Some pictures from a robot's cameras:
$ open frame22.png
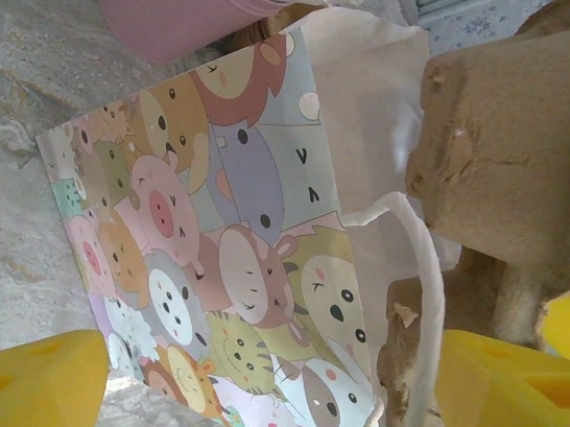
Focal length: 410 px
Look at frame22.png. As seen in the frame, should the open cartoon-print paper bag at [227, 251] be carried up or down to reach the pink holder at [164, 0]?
up

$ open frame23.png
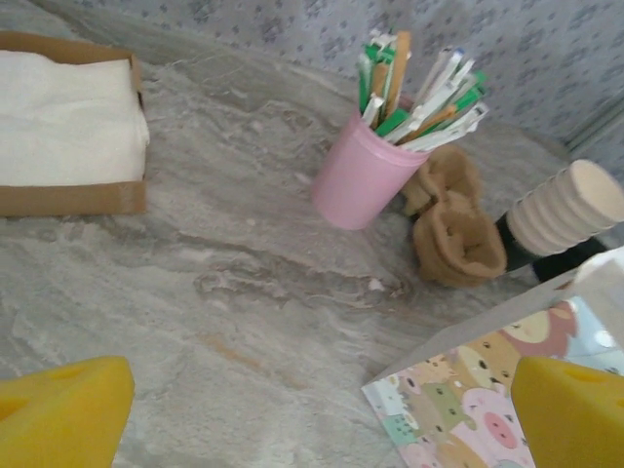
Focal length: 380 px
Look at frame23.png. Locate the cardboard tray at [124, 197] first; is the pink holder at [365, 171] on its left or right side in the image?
right

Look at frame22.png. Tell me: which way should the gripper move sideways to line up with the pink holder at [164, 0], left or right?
left

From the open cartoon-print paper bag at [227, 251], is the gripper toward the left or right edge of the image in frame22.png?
right

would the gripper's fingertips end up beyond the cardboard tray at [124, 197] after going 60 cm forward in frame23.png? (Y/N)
Y

